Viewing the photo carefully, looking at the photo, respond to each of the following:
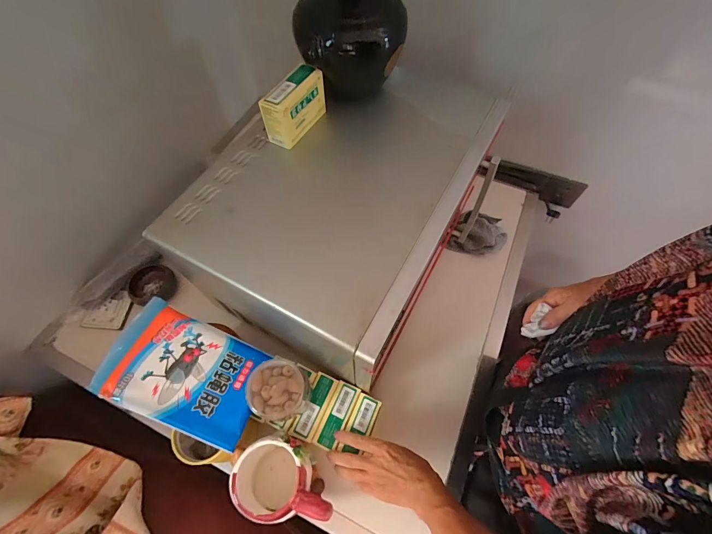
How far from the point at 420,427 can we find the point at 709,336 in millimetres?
495

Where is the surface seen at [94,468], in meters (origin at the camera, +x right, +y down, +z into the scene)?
(-0.433, 0.334, 0.548)

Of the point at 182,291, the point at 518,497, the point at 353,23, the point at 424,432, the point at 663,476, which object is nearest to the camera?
the point at 663,476

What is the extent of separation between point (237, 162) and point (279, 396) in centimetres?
34.8

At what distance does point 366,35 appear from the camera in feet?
1.453

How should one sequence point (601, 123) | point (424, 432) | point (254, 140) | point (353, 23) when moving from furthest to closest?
point (601, 123) > point (424, 432) > point (254, 140) > point (353, 23)

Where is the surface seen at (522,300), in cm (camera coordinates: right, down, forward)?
(52.5, 10.6, 103.7)

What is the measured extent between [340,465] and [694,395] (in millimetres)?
429

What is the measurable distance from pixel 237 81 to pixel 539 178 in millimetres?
918

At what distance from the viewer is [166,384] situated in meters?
0.464

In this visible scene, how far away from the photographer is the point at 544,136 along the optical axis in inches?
34.68

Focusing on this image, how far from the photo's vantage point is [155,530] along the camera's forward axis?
1.740ft

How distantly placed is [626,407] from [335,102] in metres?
0.524

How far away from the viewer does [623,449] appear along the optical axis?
0.194 meters

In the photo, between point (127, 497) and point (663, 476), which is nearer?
point (663, 476)

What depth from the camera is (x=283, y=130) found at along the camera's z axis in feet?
1.562

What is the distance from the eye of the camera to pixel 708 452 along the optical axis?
0.494 ft

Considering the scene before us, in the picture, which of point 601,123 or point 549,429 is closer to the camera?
point 549,429

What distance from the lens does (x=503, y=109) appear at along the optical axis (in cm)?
57.0

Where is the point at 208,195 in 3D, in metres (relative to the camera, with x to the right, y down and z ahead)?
(-0.210, -0.101, 0.469)

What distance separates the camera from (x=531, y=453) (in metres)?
0.277
